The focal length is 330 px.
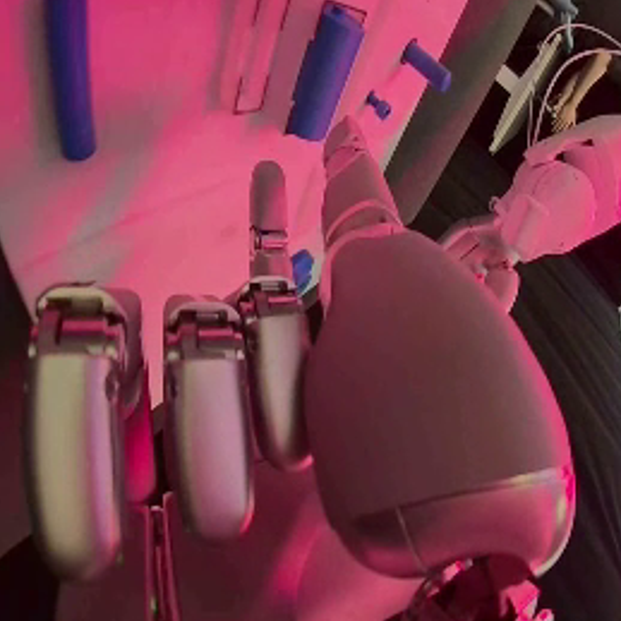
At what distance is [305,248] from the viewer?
0.357m

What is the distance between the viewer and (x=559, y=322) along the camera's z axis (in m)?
1.394

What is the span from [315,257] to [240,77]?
24.9 cm

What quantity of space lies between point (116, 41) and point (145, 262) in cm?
11.1

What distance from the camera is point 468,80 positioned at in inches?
16.99

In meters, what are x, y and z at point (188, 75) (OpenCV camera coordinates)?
(-0.056, -0.083, 0.124)

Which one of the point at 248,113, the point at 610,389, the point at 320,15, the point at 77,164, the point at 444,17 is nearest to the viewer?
the point at 77,164

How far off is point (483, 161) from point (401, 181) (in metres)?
1.924

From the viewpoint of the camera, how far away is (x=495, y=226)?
0.332 metres

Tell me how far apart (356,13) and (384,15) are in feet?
0.199

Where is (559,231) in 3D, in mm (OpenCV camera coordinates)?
(268, -61, 281)

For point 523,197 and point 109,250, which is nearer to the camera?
point 109,250

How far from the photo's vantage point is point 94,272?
0.512 ft

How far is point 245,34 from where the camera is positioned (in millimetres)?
129

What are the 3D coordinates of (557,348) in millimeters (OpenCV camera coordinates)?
(1168, 179, 1279)

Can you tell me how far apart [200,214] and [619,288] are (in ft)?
9.722

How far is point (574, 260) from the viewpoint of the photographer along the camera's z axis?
1.853m

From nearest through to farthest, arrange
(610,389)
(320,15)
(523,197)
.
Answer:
(320,15)
(523,197)
(610,389)

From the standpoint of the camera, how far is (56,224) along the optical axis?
0.120 metres

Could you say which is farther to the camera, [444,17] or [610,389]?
[610,389]

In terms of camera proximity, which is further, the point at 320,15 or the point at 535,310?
the point at 535,310

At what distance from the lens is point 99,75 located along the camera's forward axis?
95 millimetres

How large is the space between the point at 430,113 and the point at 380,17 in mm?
256
